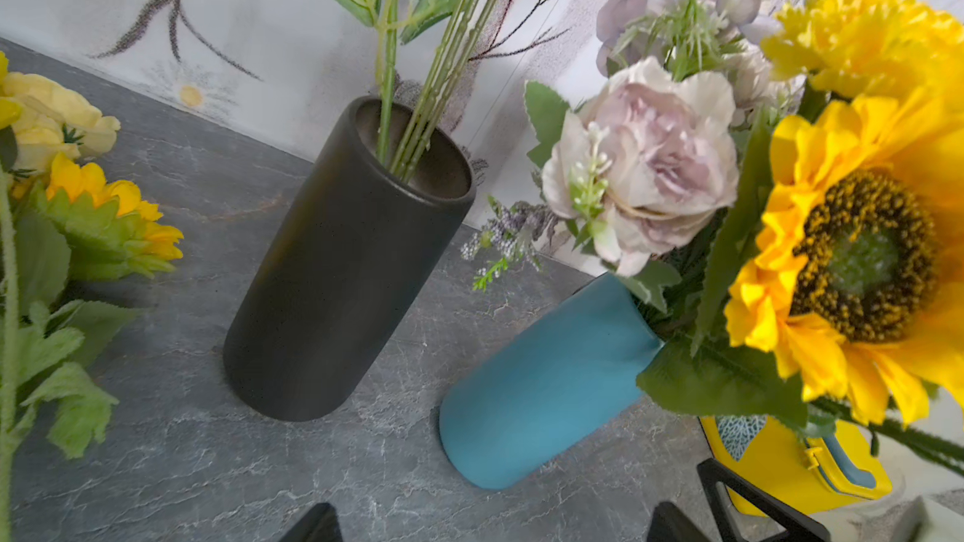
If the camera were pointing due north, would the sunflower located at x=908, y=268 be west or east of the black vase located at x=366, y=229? East
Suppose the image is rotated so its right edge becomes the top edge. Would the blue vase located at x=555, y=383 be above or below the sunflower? Below
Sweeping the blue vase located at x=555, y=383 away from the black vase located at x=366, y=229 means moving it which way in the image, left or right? Right
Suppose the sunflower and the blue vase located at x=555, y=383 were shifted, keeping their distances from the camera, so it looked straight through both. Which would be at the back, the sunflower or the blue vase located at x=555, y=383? The blue vase
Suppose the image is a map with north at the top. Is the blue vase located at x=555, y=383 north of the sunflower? No
